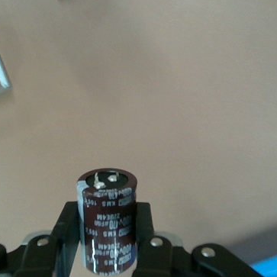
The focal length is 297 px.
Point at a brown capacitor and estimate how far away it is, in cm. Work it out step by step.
Pixel: (106, 221)
Edge pixels: (107, 169), (107, 275)
Size in pixels = 275 - 169 = 106 px
Physical size ≈ 5.2 cm
Depth = focal length * physical size / size in pixels = 297 * 5.2 / 106 = 14.6 cm
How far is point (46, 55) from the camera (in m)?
0.37
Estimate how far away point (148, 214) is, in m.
0.15
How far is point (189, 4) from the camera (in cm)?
30.7
